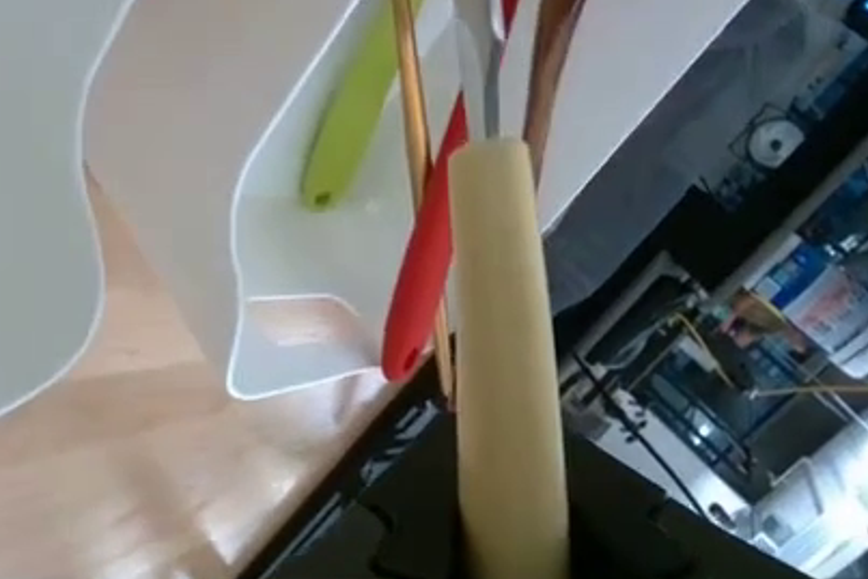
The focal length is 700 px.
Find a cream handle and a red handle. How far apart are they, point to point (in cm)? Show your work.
Cream handle: pixel (511, 474), depth ~ 7.3 cm
Red handle: pixel (425, 265), depth ~ 21.7 cm
Gap in the image plane ~ 3.2 cm
Depth gap = 21.7 - 7.3 = 14.4 cm
Distance = sqrt(gap in the image plane**2 + depth gap**2) = sqrt(3.2**2 + 14.4**2) = 14.8 cm
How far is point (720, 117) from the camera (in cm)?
47.8
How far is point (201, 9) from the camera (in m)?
0.152
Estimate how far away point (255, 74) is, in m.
0.144
